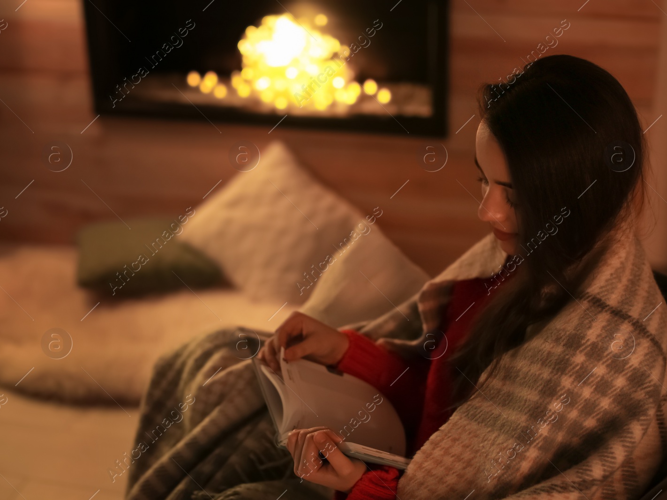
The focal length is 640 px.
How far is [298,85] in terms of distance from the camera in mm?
1712

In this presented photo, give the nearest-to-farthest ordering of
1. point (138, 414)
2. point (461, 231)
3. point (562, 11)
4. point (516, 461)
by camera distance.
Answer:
point (516, 461), point (138, 414), point (562, 11), point (461, 231)

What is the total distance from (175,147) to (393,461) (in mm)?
1384

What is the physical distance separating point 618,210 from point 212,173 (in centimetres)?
137

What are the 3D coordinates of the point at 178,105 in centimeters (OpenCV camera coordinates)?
(-44, -41, 181)

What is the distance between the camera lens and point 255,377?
98 cm

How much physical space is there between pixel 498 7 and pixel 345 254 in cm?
68

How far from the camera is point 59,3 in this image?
6.09 feet

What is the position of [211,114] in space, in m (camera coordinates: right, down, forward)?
(-0.34, -0.38, 1.79)

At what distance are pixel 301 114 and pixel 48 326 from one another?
0.86 meters

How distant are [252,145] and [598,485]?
137 centimetres

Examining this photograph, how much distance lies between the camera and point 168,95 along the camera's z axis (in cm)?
184

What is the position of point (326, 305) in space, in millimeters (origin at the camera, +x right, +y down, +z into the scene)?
(-15, 109, 1237)

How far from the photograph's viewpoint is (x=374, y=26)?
159cm

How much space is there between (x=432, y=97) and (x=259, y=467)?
1.00 meters

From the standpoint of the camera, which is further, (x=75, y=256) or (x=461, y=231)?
(x=75, y=256)

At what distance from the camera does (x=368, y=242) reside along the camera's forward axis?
135 centimetres

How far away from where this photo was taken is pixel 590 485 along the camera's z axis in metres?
0.65

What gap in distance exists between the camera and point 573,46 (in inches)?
56.4

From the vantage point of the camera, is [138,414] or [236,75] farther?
[236,75]

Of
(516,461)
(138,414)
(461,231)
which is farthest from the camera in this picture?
(461,231)

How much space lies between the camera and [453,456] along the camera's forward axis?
29.1 inches

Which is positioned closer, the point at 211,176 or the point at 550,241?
the point at 550,241
